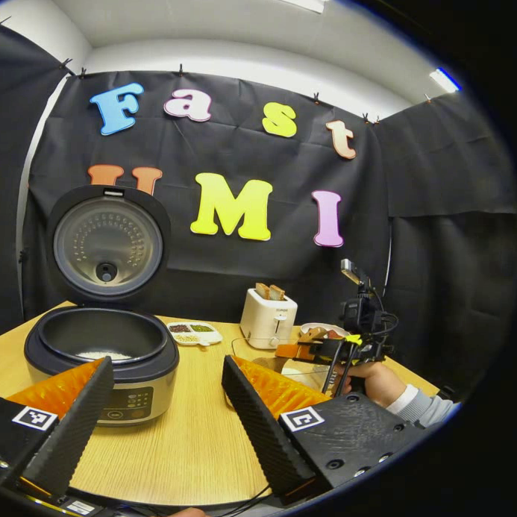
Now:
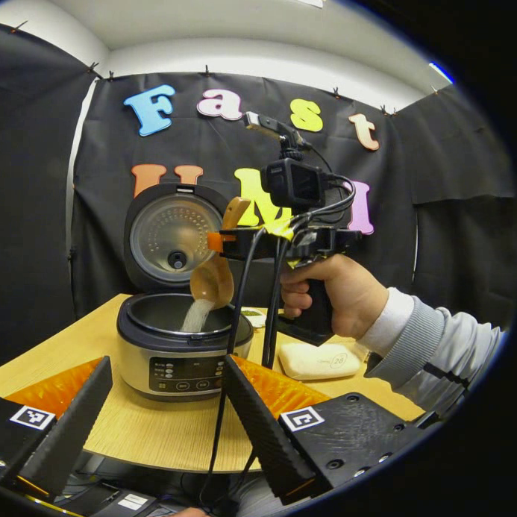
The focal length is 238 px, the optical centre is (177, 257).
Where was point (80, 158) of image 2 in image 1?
[37, 156]
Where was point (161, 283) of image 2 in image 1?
[88, 296]
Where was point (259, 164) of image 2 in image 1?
[223, 169]
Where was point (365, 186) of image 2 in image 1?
[336, 197]
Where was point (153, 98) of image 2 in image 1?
[120, 97]
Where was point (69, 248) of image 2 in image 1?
[19, 250]
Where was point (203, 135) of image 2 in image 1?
[167, 136]
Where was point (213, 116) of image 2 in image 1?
[180, 116]
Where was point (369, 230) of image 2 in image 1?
[338, 242]
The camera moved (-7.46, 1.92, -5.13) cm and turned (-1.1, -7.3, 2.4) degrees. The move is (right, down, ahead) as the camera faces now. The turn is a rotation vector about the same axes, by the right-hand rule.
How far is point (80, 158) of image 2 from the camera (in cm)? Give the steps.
Same point in image 1: (37, 156)
Lens distortion: too large to triangulate
Depth ≈ 95.5 cm
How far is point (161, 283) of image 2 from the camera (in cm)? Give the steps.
Same point in image 1: (88, 296)
Lens distortion: too large to triangulate
Depth ≈ 47.5 cm
